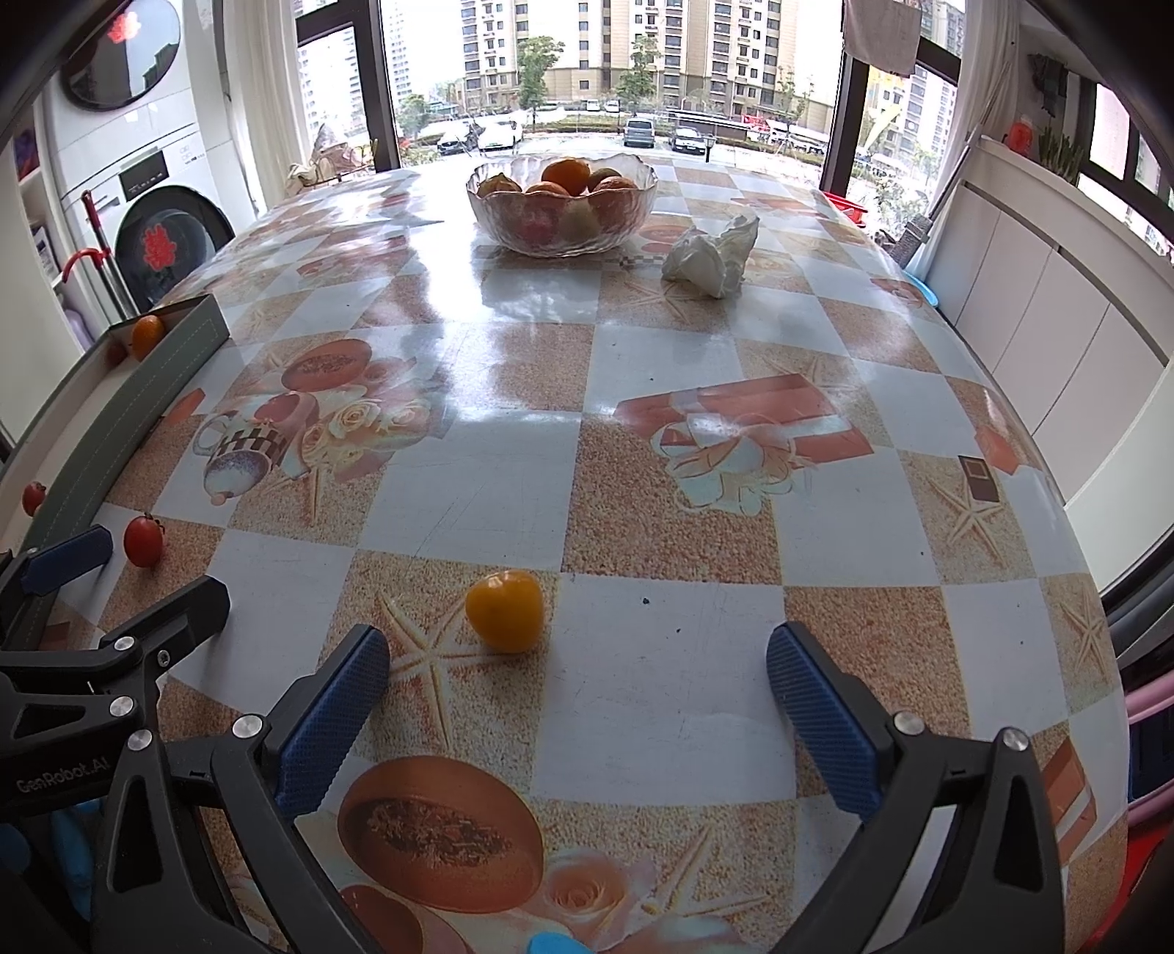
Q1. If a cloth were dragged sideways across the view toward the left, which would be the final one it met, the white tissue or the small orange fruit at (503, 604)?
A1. The small orange fruit.

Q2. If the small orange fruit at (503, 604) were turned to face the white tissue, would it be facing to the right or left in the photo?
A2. Right.

